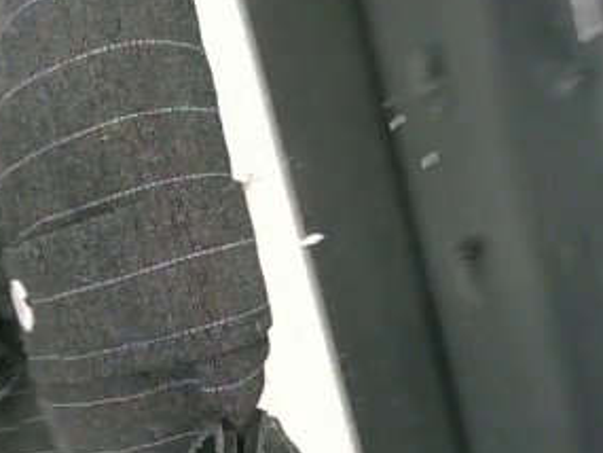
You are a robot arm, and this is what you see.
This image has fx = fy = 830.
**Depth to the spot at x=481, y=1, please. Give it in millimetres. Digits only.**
253

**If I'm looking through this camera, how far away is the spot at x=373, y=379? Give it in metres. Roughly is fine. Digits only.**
0.27

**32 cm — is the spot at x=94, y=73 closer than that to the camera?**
Yes.

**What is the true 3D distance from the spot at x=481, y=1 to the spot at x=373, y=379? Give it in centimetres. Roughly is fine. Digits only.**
12

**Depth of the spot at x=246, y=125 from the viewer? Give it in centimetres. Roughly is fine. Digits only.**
27

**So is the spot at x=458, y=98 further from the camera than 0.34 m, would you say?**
No.

